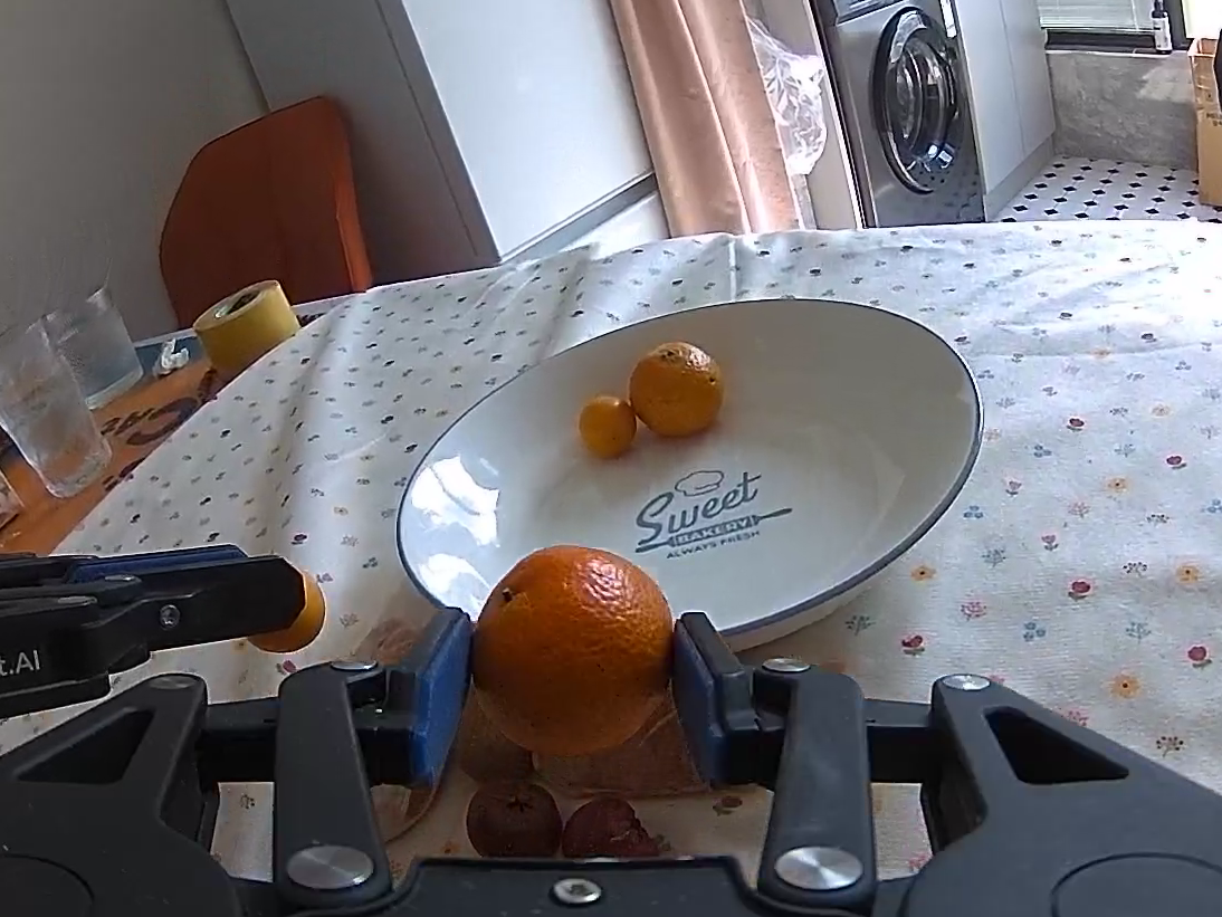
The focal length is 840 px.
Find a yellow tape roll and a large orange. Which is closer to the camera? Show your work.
Yellow tape roll: pixel (257, 316), depth ≈ 60.7 cm
Large orange: pixel (573, 634), depth ≈ 12.9 cm
Depths: 12.9 < 60.7
Answer: large orange
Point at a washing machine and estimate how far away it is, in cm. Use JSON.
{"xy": [884, 15], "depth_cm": 155.5}
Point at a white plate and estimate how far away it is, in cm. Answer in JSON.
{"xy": [846, 438], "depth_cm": 30.3}
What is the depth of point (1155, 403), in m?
0.267
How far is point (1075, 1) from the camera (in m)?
2.079
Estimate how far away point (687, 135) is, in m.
1.240
